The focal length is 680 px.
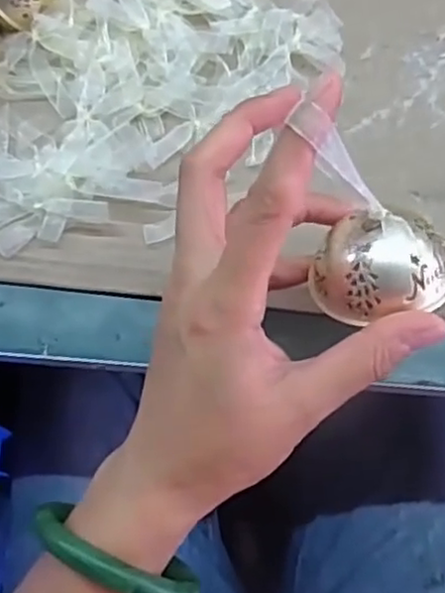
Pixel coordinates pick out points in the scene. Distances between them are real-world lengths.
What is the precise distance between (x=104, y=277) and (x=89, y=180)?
0.170ft

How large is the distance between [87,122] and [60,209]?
2.20 inches

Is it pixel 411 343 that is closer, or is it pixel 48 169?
pixel 411 343

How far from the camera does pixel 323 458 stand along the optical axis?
952mm

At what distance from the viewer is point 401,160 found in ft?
1.247

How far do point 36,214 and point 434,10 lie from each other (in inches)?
10.67

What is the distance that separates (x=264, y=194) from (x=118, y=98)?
184 mm

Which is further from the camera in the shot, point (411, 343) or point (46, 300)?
point (46, 300)

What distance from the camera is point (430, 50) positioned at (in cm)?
40.4

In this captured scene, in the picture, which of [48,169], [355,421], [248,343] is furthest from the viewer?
[355,421]

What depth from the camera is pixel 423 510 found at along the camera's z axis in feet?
1.601

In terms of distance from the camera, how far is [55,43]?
387 millimetres

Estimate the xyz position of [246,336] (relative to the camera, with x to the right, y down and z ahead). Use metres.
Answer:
(0.008, 0.014, 0.244)

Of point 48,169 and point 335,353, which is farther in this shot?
point 48,169

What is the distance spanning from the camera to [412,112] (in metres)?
0.390

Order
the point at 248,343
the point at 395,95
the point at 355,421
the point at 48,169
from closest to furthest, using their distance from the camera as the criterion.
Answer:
1. the point at 248,343
2. the point at 48,169
3. the point at 395,95
4. the point at 355,421

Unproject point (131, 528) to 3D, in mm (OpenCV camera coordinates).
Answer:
(-35, 89, 267)

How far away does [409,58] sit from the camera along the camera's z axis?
1.323 feet

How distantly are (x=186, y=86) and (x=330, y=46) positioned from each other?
0.090 metres

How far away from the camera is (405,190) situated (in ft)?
1.224

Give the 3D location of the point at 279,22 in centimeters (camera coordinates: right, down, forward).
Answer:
(3.3, -15.9, 38.9)

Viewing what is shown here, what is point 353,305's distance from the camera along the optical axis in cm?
27.6
